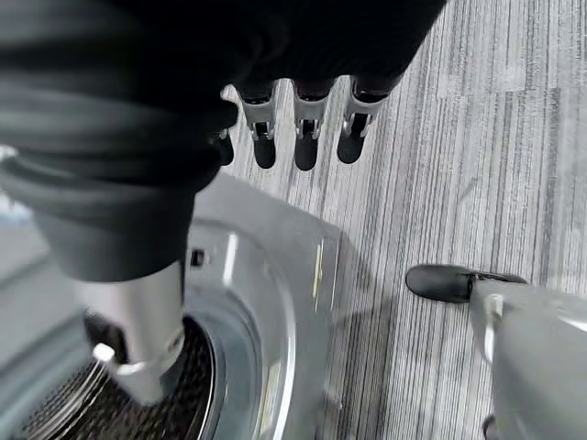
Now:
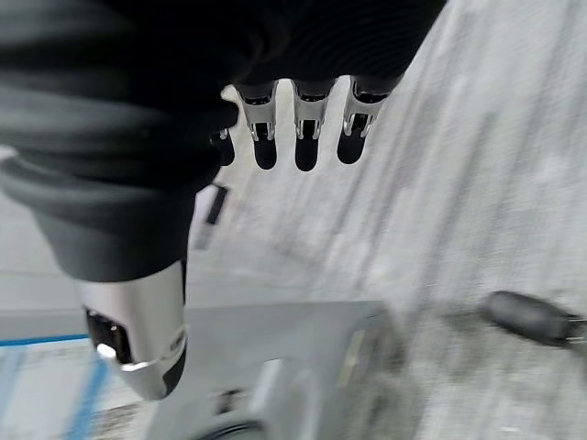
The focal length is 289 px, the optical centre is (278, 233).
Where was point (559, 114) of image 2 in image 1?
[442, 44]
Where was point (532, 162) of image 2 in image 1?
[428, 89]
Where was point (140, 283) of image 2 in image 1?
on the gripper
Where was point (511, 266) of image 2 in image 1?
[429, 178]
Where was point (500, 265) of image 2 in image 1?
[420, 180]
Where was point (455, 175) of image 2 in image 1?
hidden
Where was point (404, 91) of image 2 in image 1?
hidden
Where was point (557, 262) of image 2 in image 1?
[463, 164]
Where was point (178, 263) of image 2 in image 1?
on the gripper
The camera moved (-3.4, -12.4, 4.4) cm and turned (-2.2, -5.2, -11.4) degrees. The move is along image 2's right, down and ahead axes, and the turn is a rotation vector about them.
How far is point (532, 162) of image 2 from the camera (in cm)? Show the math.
In image 1: (428, 89)
Lens distortion: small
Corrected for the turn = (428, 89) rotated by (2.2, 5.2, 11.4) degrees = (496, 104)
Parallax in y = 104 - 162 = -58 px
Pixels from centre = 104 - 233 = -129 px
Depth = (focal length * move down - pixels from centre * move ahead) / parallax = (289 * (-12.4) - (-129) * 4.4) / (-58) = (-3583.6 - (-567.6)) / (-58) = -3016 / (-58) = 52.0 cm
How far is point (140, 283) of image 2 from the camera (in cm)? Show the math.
In image 1: it moves with the camera, so can't triangulate
Depth ≈ 6.1 cm
